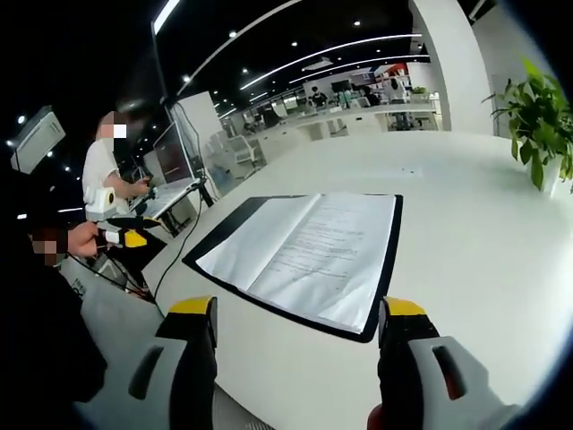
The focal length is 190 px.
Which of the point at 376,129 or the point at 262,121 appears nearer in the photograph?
the point at 376,129

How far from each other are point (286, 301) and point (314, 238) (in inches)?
5.18

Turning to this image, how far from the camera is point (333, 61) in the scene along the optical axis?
402.2 cm

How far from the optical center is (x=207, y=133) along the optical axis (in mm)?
3884

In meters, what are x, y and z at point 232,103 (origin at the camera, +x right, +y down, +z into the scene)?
(-1.643, -3.105, 4.208)

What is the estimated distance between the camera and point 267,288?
0.896 feet

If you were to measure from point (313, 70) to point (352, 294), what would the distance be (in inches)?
238.93

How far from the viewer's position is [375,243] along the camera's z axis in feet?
0.91

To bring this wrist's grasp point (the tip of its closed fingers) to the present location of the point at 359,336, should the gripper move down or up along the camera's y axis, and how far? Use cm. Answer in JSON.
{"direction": "down", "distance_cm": 7.1}

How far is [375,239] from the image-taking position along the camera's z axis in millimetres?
285

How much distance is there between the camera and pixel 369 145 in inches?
29.32

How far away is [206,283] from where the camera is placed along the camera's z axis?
338 mm

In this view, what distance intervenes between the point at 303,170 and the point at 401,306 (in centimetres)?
67.2

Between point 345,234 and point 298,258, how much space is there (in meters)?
0.09

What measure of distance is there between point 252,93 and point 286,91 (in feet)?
3.23

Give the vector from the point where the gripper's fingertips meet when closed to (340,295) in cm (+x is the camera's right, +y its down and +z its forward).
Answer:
(5.5, 3.3, 9.2)

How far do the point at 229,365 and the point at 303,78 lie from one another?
6077 millimetres

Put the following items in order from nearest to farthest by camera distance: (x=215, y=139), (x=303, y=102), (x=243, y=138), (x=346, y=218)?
(x=346, y=218) < (x=243, y=138) < (x=215, y=139) < (x=303, y=102)

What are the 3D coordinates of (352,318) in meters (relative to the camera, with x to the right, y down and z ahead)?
(0.067, 0.113, 0.187)

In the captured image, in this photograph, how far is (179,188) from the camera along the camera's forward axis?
632mm

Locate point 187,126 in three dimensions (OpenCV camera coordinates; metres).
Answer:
(-2.468, -2.151, 3.525)

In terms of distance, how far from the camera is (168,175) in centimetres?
71.9

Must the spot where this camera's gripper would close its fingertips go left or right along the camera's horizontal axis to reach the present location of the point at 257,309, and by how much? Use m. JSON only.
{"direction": "left", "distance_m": 0.058}

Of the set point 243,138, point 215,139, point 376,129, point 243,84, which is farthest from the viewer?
point 243,84

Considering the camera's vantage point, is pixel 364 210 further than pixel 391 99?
No

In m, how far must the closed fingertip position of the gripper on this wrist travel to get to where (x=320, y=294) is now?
0.12
